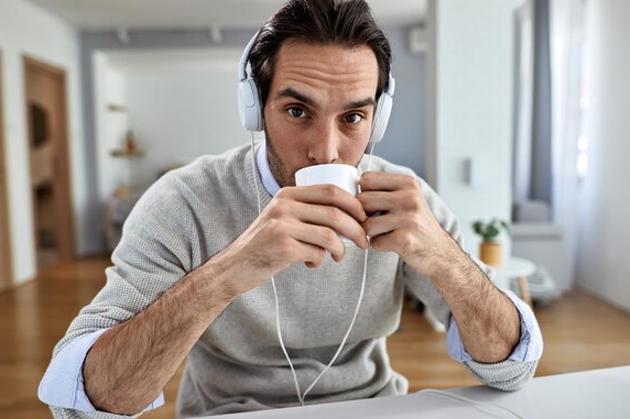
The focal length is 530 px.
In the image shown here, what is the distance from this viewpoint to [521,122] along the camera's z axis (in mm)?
5300

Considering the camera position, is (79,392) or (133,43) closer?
(79,392)

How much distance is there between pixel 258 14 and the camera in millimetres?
6008

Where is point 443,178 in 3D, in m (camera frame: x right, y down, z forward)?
(0.79, -0.19, 3.27)

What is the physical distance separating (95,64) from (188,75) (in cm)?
144

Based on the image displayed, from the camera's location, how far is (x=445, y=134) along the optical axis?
10.6 feet

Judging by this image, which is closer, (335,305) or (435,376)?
(335,305)

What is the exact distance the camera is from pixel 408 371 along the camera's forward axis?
264 centimetres

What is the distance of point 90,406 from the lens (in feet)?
2.46

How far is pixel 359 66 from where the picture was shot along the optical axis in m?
0.94

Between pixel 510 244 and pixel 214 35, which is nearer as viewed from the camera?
pixel 510 244

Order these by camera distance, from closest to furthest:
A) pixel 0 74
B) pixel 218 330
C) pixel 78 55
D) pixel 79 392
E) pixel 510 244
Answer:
pixel 79 392
pixel 218 330
pixel 510 244
pixel 0 74
pixel 78 55

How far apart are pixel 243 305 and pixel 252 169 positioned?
10.5 inches

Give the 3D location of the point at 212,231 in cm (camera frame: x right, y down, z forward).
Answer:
(-20, 4, 101)

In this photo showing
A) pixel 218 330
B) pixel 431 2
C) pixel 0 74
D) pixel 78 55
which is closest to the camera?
pixel 218 330

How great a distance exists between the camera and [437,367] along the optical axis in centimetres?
268

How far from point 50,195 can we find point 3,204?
4.04ft

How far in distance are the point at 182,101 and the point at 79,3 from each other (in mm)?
2338

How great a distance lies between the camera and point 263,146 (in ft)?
3.62

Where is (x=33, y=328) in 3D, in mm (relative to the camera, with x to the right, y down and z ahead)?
(-1829, 773, 3462)

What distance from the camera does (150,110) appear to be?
7471 mm

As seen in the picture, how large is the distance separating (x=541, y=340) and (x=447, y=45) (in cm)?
256

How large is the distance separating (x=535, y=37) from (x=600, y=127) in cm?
135
